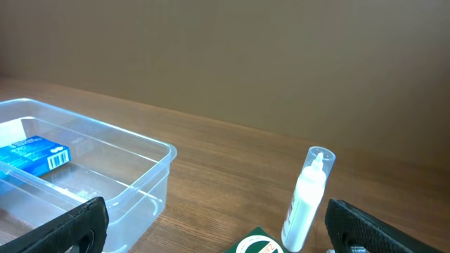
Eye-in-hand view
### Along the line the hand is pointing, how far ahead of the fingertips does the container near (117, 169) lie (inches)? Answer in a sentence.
Measured along the approach axis, the fingertips are short of the container near (117, 169) by 9.3 inches.

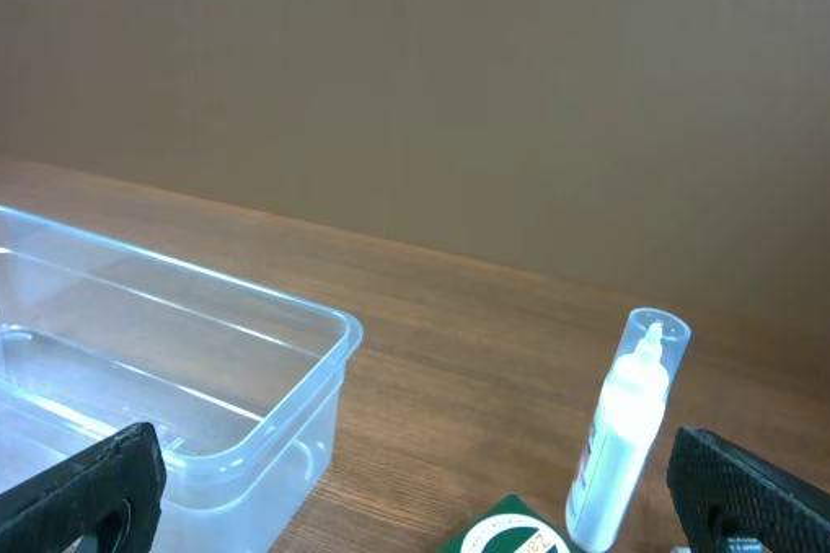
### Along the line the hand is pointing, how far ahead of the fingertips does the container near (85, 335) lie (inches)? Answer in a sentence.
Measured along the approach axis, the fingertips are short of the container near (85, 335) by 10.4 inches.

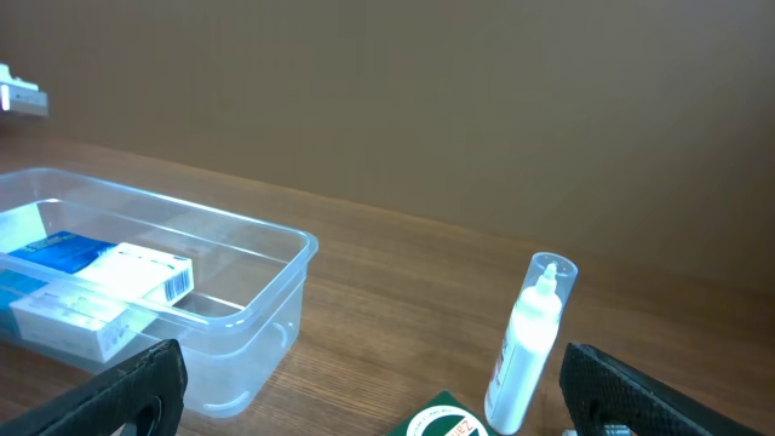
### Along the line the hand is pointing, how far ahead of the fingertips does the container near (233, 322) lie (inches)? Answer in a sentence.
Measured along the approach axis, the fingertips are short of the container near (233, 322) by 4.4 inches.

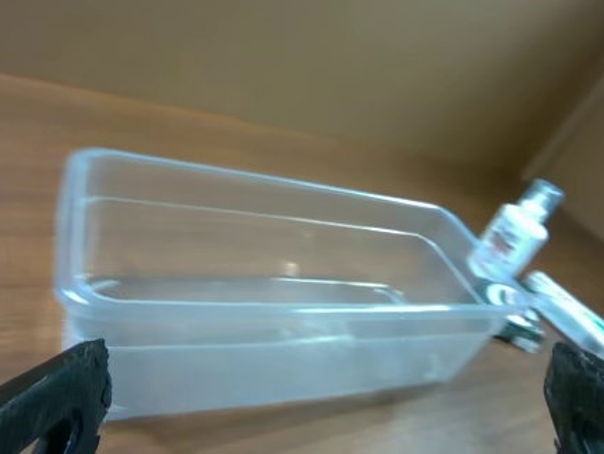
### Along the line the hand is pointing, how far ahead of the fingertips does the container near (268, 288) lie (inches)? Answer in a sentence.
Measured along the approach axis, the fingertips are short of the container near (268, 288) by 9.5 inches.

